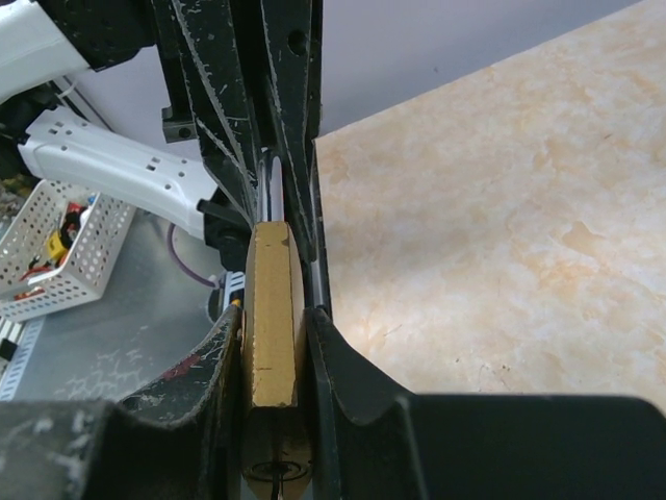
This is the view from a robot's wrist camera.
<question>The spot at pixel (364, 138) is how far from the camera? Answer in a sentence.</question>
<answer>The spot at pixel (364, 138) is at a depth of 64.8 centimeters.</answer>
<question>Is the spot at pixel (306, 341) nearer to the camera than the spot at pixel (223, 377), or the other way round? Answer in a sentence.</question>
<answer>In the depth comparison of the spot at pixel (223, 377) and the spot at pixel (306, 341), the closer one is the spot at pixel (223, 377).</answer>
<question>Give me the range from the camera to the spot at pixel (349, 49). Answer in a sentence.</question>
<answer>The spot at pixel (349, 49) lies at roughly 65.1 centimeters from the camera.</answer>
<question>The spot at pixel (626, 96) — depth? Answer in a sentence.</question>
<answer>The depth of the spot at pixel (626, 96) is 50.5 centimeters.</answer>
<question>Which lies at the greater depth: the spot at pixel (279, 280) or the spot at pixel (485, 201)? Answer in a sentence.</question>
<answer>Between the spot at pixel (279, 280) and the spot at pixel (485, 201), the one lying at greater depth is the spot at pixel (485, 201).</answer>
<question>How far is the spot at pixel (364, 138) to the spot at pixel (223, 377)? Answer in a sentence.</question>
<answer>The spot at pixel (223, 377) lies at a distance from the spot at pixel (364, 138) of about 59.3 centimeters.</answer>
